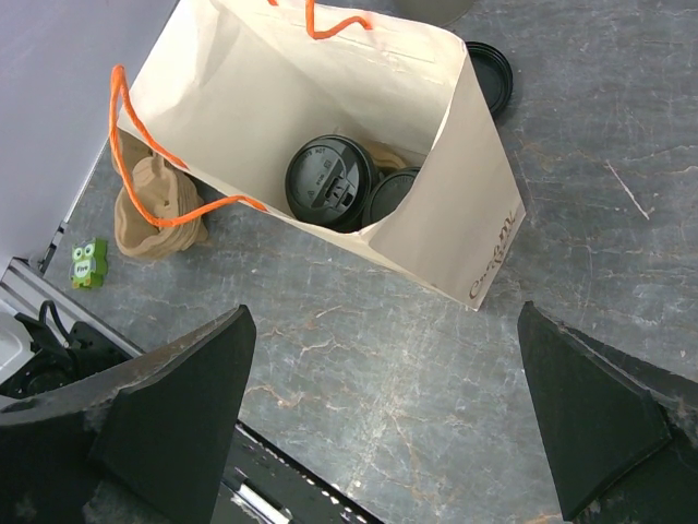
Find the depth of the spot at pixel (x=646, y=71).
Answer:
Roughly 43.5 cm.
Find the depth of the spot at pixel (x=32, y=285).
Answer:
Roughly 77.9 cm.
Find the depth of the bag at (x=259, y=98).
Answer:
Roughly 40.3 cm.
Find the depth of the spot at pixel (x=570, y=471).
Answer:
Roughly 10.4 cm.
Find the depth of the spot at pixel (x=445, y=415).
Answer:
Roughly 45.3 cm.
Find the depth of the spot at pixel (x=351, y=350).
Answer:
Roughly 51.3 cm.
